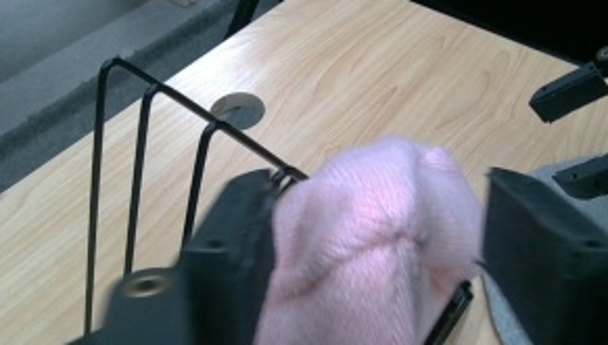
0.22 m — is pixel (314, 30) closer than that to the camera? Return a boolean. false
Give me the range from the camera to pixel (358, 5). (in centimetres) 51.1
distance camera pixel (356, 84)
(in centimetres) 42.7
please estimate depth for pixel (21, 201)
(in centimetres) 36.2
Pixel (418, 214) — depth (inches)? 4.2
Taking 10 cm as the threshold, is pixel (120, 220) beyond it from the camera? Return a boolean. true
